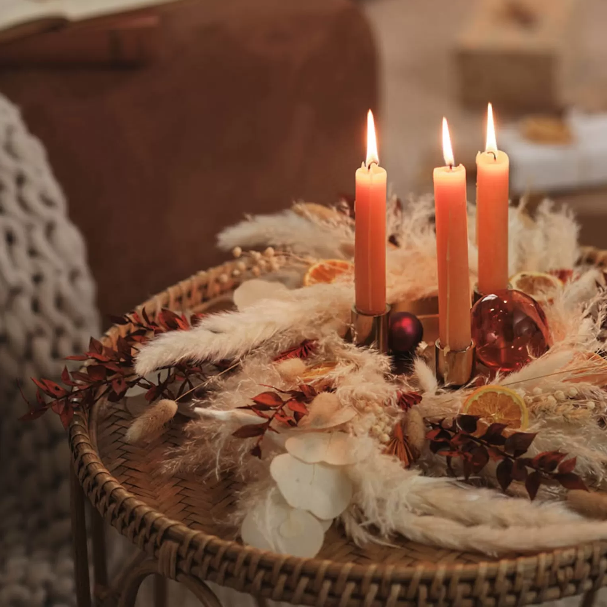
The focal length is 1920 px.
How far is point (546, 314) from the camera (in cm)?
142.4
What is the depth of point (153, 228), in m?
1.80
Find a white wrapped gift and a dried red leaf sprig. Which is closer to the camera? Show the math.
White wrapped gift: pixel (586, 154), depth ≈ 210.4 cm
Dried red leaf sprig: pixel (119, 369), depth ≈ 139.7 cm
Comparison: 139.7 < 210.4
Answer: dried red leaf sprig
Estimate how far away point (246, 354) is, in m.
1.42
